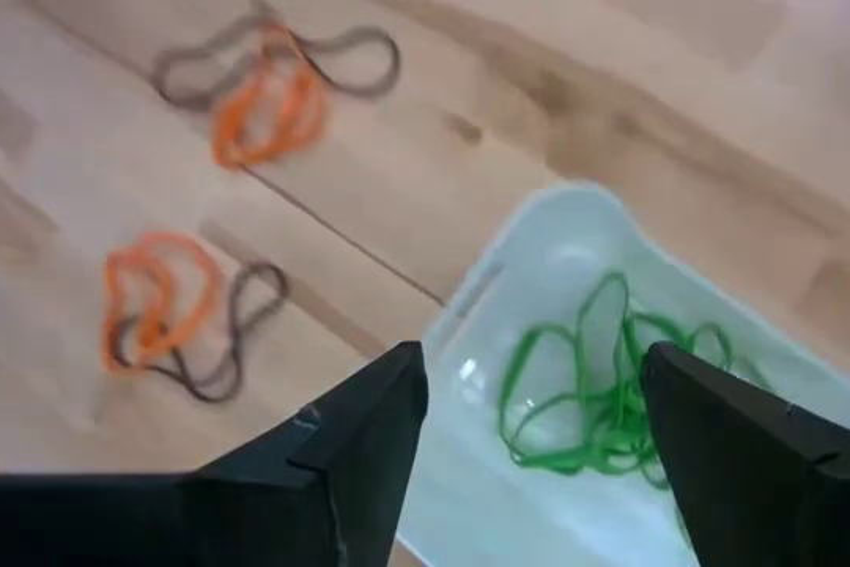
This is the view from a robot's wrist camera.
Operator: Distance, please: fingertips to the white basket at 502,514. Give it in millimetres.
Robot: about 165 mm
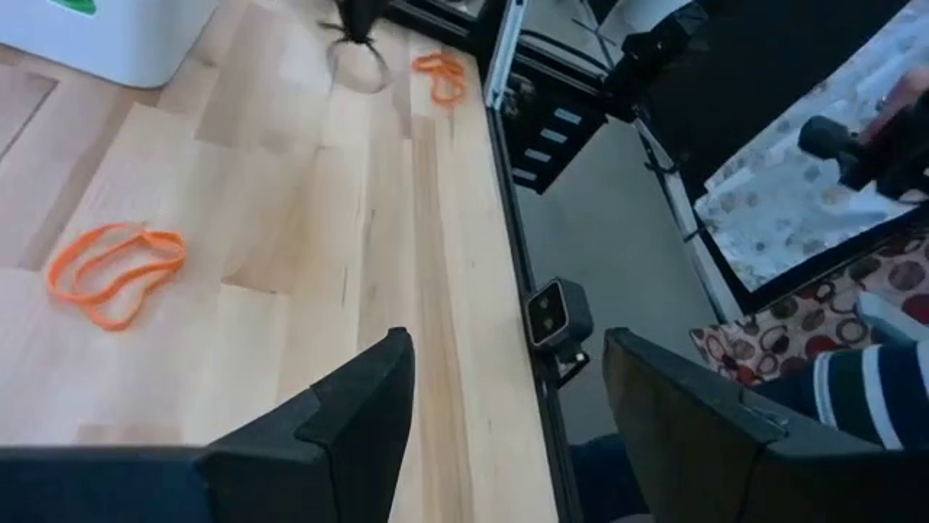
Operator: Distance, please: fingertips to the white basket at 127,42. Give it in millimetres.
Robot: about 371 mm
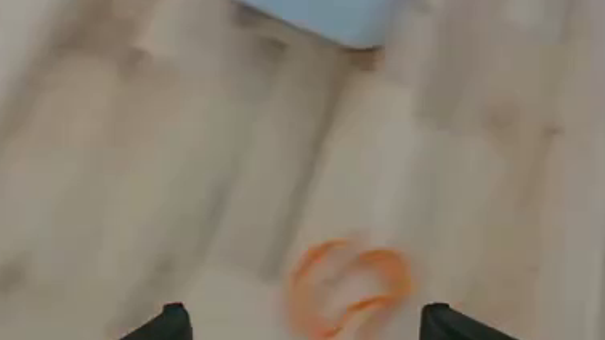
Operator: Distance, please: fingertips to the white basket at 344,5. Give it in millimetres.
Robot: about 251 mm
